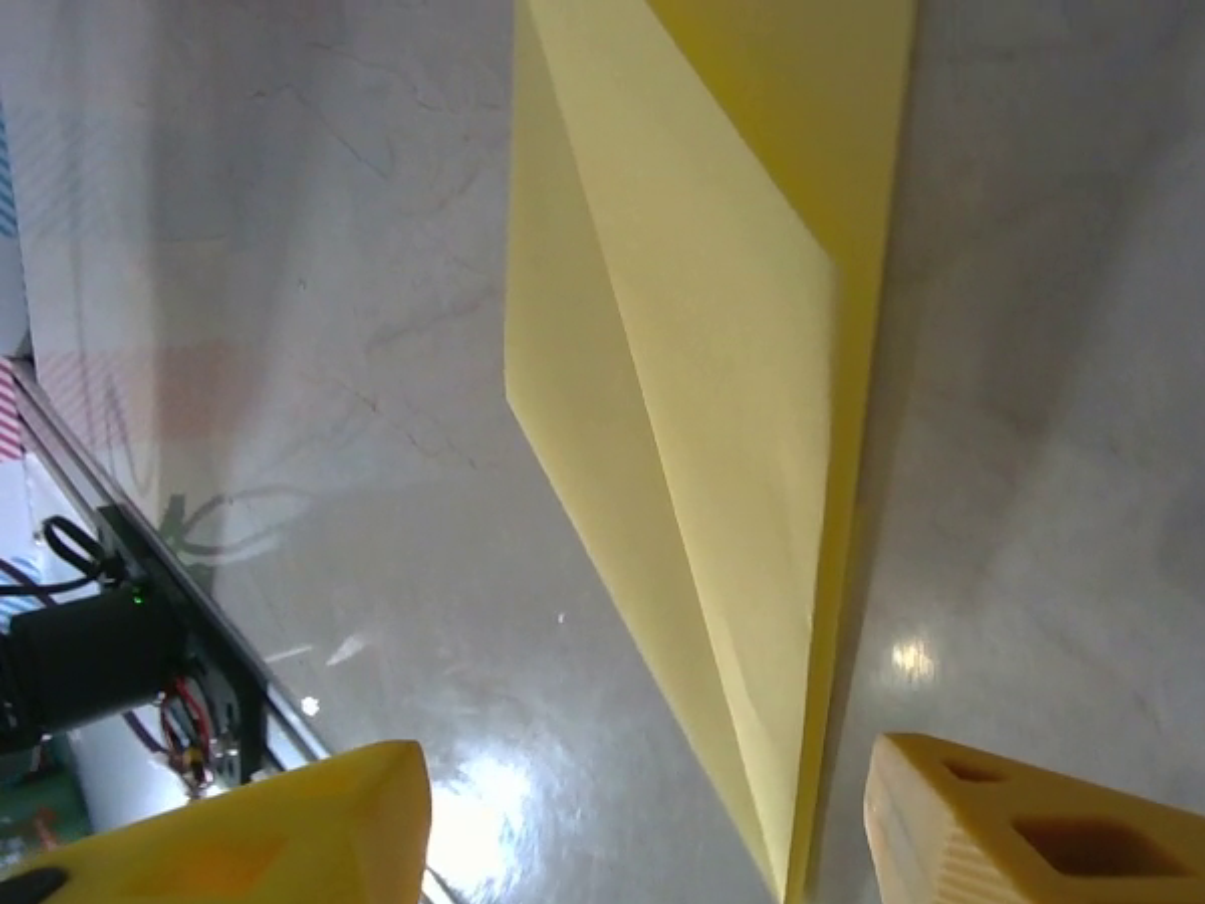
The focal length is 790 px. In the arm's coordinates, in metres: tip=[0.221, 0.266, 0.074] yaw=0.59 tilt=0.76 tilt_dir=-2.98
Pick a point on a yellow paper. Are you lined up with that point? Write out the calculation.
Yellow paper: pixel (693, 280)
Going straight down, the gripper lands at: (877, 634)
Gap right in the image ≈ -0.038 m
Gap up in the image ≈ 0.064 m
Image right, in the arm's axes = (cos(yaw), sin(yaw)) = (cos(0.59), sin(0.59)) = (0.831, 0.556)
Image up, in the arm's axes = (-sin(yaw), cos(yaw)) = (-0.556, 0.831)
Move = gap right · image right + gap up · image up = -0.038 · (0.831, 0.556) + 0.064 · (-0.556, 0.831) = (-0.067, 0.032) m
New position = tip + move = (0.221, 0.266) + (-0.067, 0.032) = (0.154, 0.298) m
Distance to move = √((-0.067)² + 0.032²) = 0.074 m
Lined up (within 0.02 m)? 0.074 ≥ 0.02, so no
